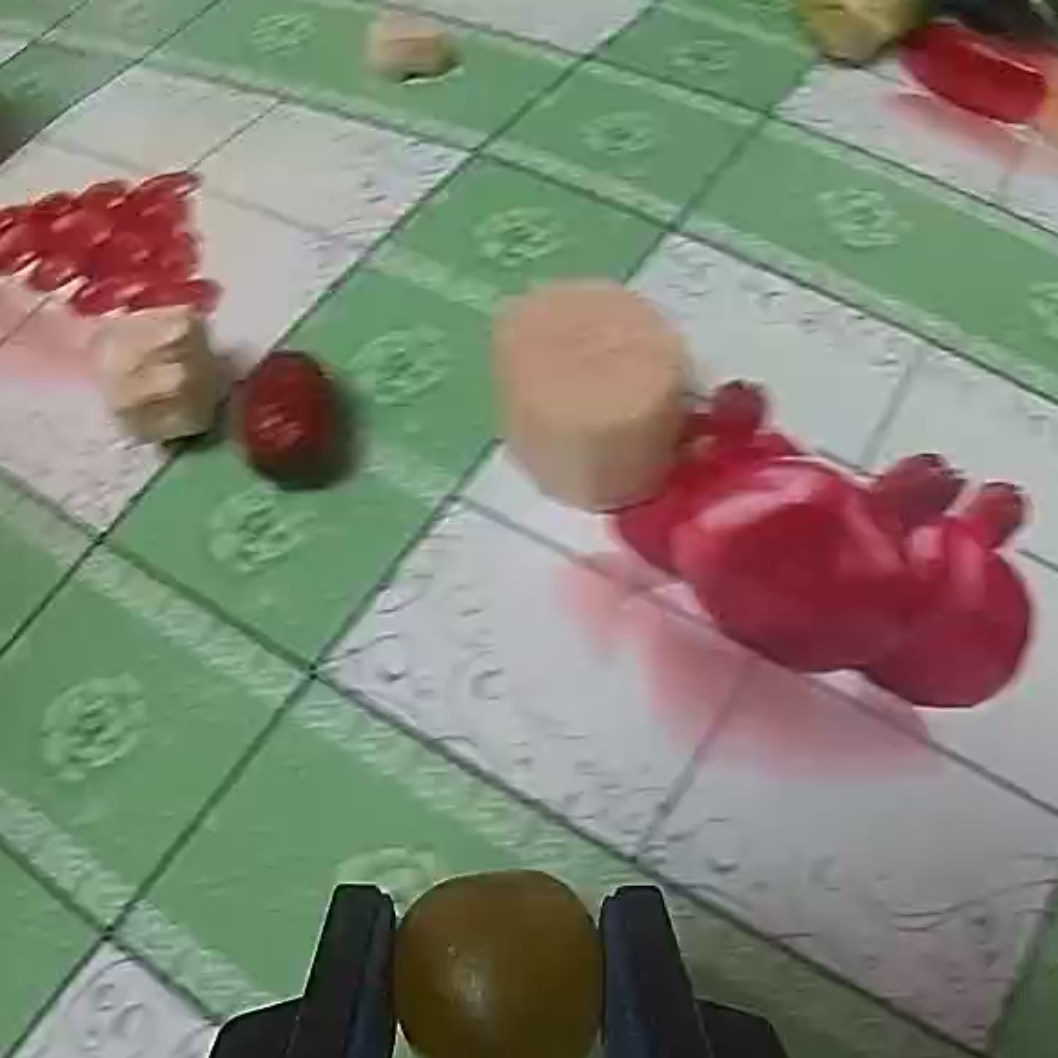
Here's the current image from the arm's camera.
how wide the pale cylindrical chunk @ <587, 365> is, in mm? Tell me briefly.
It measures about 33 mm.
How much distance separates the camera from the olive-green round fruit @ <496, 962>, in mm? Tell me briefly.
About 108 mm from the camera.
